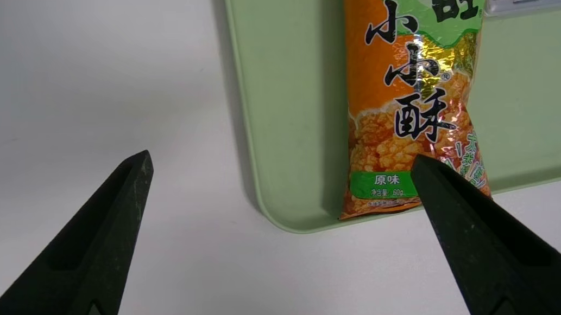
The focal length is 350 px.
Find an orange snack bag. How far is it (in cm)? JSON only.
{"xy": [414, 19], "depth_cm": 18.8}
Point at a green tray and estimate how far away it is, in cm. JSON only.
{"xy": [535, 105], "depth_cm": 26.1}
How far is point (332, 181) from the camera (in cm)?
24.8
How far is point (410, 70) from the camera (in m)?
0.193
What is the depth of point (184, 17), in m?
0.215
